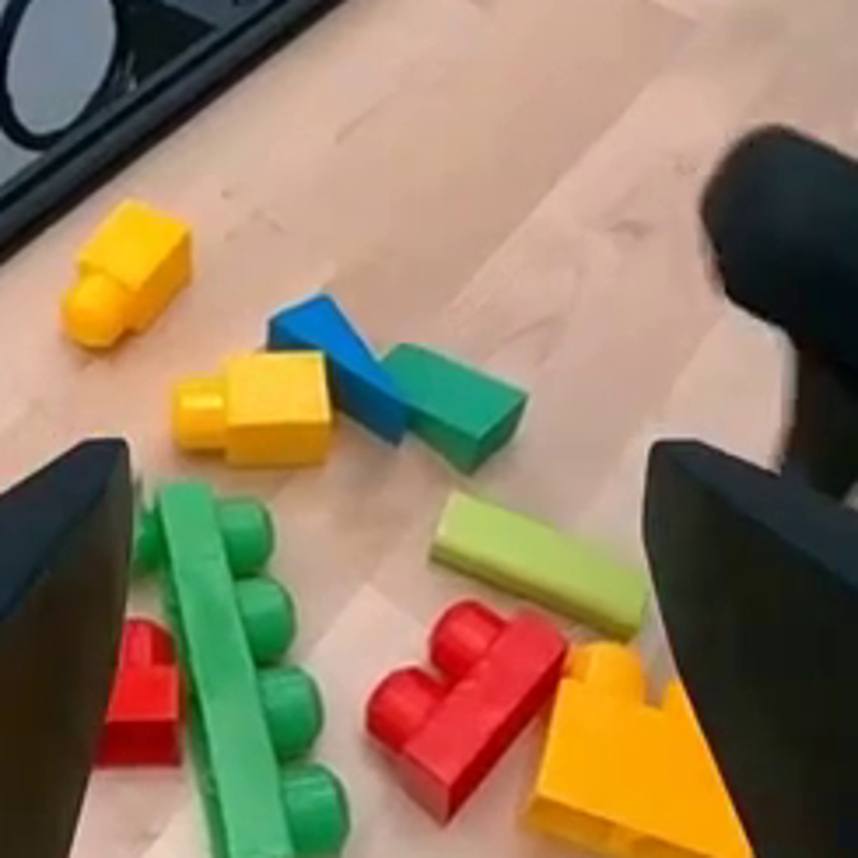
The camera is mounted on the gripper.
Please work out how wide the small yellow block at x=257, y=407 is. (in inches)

1.6 in

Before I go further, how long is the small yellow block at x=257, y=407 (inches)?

2.3 in

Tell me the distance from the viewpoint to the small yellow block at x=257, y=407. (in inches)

16.2 in

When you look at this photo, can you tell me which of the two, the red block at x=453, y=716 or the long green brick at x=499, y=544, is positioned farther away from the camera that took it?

The long green brick

